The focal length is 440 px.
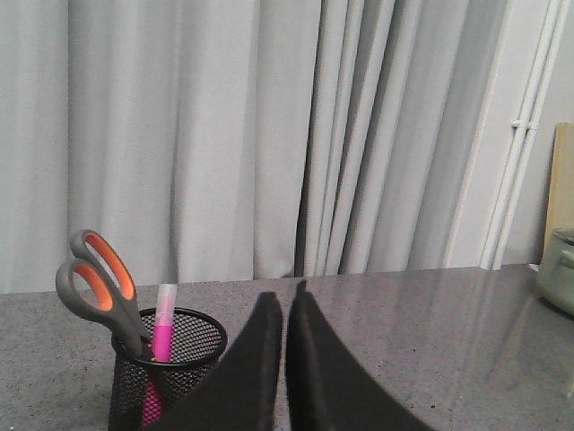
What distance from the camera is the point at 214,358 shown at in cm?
33.8

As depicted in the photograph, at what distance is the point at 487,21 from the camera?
3.003 feet

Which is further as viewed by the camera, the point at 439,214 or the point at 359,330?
the point at 439,214

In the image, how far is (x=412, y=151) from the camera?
2.959 ft

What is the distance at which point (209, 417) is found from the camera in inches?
2.45

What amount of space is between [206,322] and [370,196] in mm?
538

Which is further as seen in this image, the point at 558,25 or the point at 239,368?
the point at 558,25

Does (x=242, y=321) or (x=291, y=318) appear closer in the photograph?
(x=291, y=318)

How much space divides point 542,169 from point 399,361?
789 mm

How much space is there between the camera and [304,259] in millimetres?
833

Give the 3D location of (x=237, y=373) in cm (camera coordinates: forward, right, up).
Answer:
(7.5, -0.8, -3.0)

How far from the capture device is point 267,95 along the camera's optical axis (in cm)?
72.2

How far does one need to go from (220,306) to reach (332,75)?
415 millimetres

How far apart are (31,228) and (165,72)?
0.867ft

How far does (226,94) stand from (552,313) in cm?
71.7

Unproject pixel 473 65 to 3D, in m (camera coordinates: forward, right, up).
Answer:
(0.928, 0.386, 0.274)

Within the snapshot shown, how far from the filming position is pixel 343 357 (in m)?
0.081

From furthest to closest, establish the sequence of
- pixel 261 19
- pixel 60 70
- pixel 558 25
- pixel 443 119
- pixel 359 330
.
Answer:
pixel 558 25 > pixel 443 119 > pixel 261 19 > pixel 359 330 > pixel 60 70

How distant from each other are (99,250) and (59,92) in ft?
0.875

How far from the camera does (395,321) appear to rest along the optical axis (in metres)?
0.692

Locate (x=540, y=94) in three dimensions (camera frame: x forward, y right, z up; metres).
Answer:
(1.024, 0.579, 0.236)

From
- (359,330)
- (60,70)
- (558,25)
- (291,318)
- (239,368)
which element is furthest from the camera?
(558,25)

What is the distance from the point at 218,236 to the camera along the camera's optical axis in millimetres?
689
